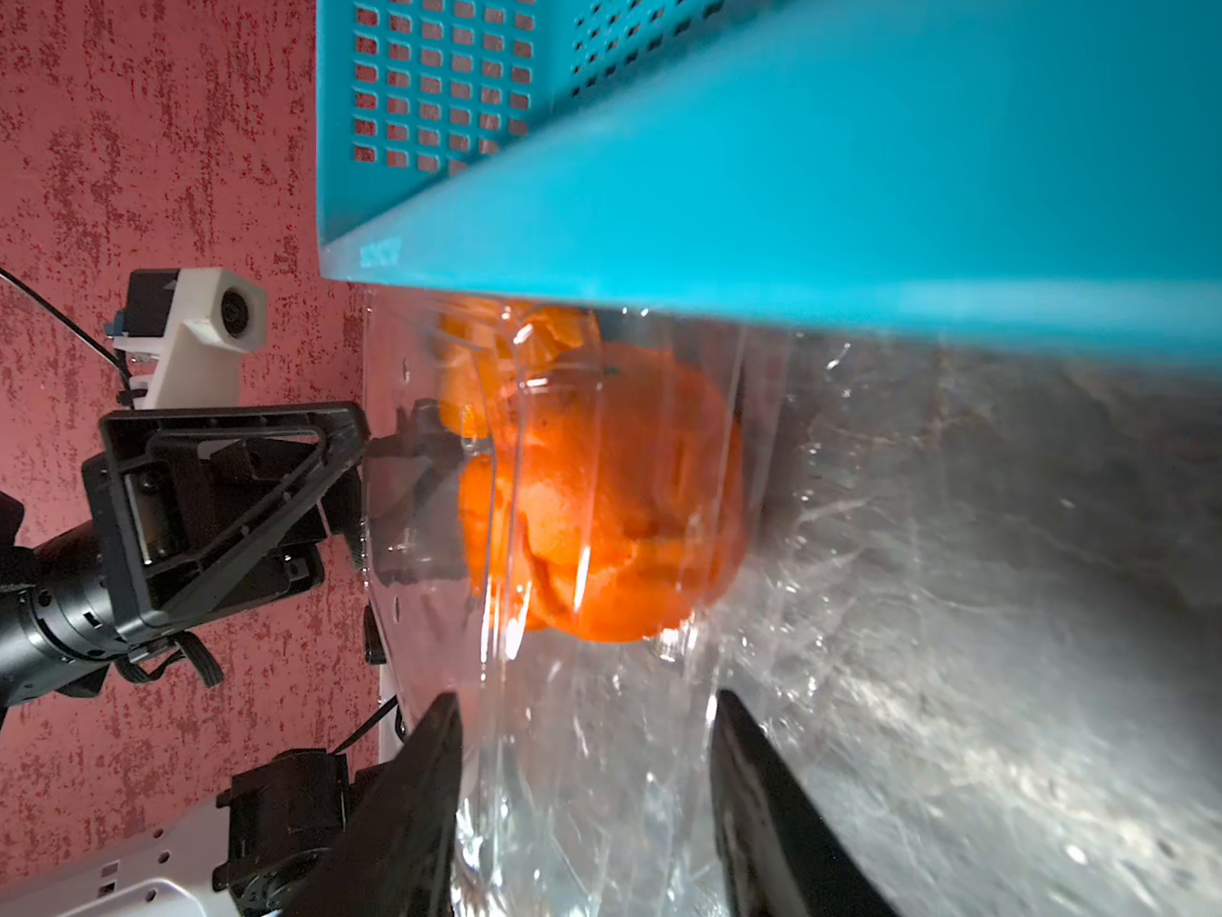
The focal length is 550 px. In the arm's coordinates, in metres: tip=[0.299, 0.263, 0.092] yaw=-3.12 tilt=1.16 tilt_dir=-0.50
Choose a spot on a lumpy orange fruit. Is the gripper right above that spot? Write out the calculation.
Lumpy orange fruit: at (615, 544)
Going straight down, the gripper lands at: (889, 645)
Gap right in the image ≈ -0.042 m
Gap up in the image ≈ 0.019 m
Image right, in the arm's axes = (cos(yaw), sin(yaw)) = (cos(-3.12), sin(-3.12)) = (-1.000, -0.022)
Image up, in the arm's axes = (-sin(yaw), cos(yaw)) = (0.022, -1.000)
Move = gap right × image right + gap up × image up = -0.042 × (-1.000, -0.022) + 0.019 × (0.022, -1.000) = (0.042, -0.018) m
Target = tip + move = (0.299, 0.263) + (0.042, -0.018) = (0.341, 0.245) m
Distance to move = √(0.042² + (-0.018)²) = 0.046 m
Lined up (within 0.02 m)? 0.046 ≥ 0.02, so no
